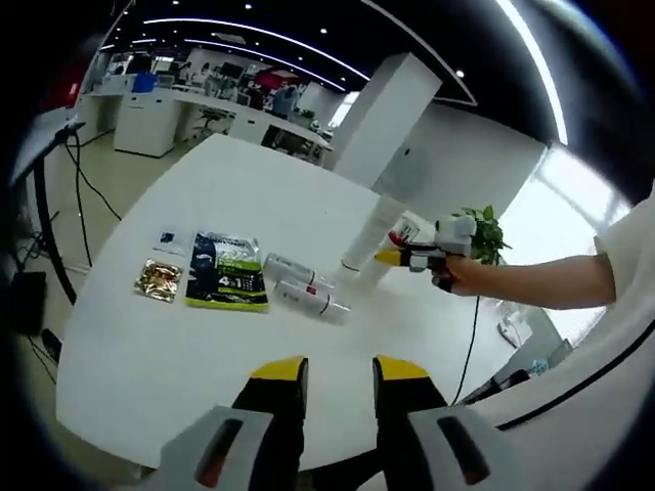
Question: Between the spot at pixel x=341, y=366 and the spot at pixel x=487, y=127, which is further from where the shot was taken?
Answer: The spot at pixel x=487, y=127

Question: How far does the camera sit from the spot at pixel x=206, y=391? A rough figure will do.
Answer: Approximately 162 mm

Question: How far is the spot at pixel x=210, y=114 from me, looking through this camera? A rough figure will do.
Answer: Approximately 2643 mm

Question: How far off is the spot at pixel x=465, y=141 from whoever took this picture? A rough figure will do.
Answer: Approximately 2411 mm

Question: whats closer to the camera the spot at pixel x=251, y=228 or the spot at pixel x=210, y=331
Answer: The spot at pixel x=210, y=331

